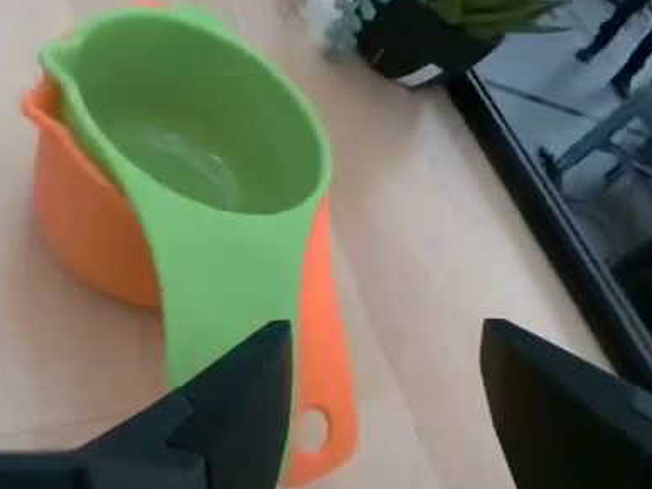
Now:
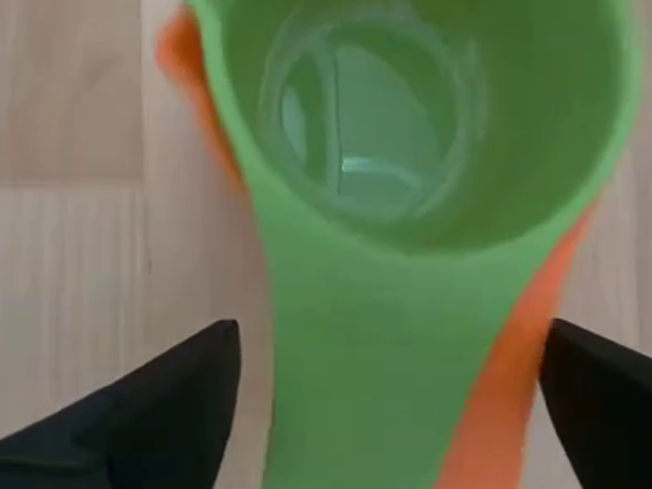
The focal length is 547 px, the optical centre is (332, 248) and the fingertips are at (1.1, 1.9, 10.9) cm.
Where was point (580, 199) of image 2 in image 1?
[315, 196]
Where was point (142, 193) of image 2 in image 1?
out of view
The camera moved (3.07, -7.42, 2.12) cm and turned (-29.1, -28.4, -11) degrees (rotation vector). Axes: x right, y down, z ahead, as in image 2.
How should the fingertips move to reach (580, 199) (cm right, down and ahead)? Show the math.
In image 1: (315, 196)
Lens distortion: small
With the camera's turn undone = (315, 196) rotated by (29.1, 28.4, 11) degrees = (693, -137)
Disparity in y = -137 - 199 = -336 px
Pixels from centre = -137 - 248 = -385 px
Depth = (focal length * move down - pixels from centre * move ahead) / disparity = (547 * (-7.42) - (-385) * 2.12) / (-336) = (-4058.74 - (-816.2)) / (-336) = -3242.54 / (-336) = 9.7 cm
Right of the camera = (x - centre x) * depth / focal length = (580 - 332) * 9.7 / 547 = 4.4 cm
Down from the camera = (y - centre y) * depth / focal length = (199 - 248) * 9.7 / 547 = -0.9 cm
From the fingertips = (right, down, depth) - fingertips = (4.4, -0.9, 9.7) - (1.1, 1.9, 10.9) = (3.3, -2.8, -1.2) cm
Is that point where the fingertips would close? no
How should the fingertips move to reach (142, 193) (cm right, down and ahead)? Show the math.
In image 1: out of view, so can't triangulate
Depth by eye ~ 13.7 cm
Right of the camera = (x - centre x) * depth / focal length = (142 - 332) * 13.7 / 547 = -4.8 cm
Down from the camera = (y - centre y) * depth / focal length = (193 - 248) * 13.7 / 547 = -1.4 cm
From the fingertips = (right, down, depth) - fingertips = (-4.8, -1.4, 13.7) - (1.1, 1.9, 10.9) = (-5.9, -3.3, 2.8) cm
Is that point where the fingertips would close? no
